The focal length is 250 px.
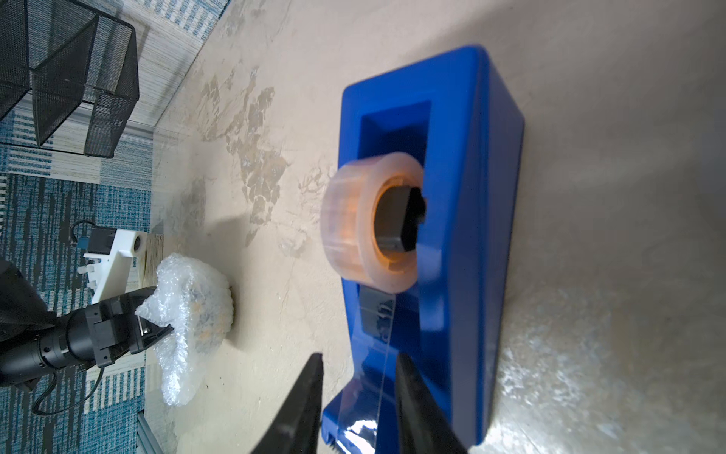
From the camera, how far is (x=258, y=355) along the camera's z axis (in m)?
0.28

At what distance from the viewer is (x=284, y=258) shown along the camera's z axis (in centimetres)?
25.5

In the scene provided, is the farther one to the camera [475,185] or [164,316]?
[164,316]

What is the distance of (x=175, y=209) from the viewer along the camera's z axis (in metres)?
0.53

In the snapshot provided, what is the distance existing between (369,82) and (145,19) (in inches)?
22.61

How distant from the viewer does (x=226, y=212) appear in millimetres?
355

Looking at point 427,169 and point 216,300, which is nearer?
point 427,169

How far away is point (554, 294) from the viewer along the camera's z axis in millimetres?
114

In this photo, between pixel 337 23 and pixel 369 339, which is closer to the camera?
pixel 369 339

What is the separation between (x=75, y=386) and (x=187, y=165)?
611 millimetres

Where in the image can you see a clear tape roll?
[365,232]

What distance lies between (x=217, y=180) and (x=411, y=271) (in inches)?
14.73

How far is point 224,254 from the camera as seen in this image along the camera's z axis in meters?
0.35

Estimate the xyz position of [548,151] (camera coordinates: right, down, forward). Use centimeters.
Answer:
(8.8, -3.2, 11.7)

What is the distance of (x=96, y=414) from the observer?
25.23 inches

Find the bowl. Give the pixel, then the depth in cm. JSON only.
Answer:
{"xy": [206, 310], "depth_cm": 26.3}

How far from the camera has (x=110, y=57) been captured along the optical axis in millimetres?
474

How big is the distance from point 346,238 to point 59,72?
0.61 meters

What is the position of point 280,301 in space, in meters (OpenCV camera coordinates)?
(-0.079, 0.072, 0.258)
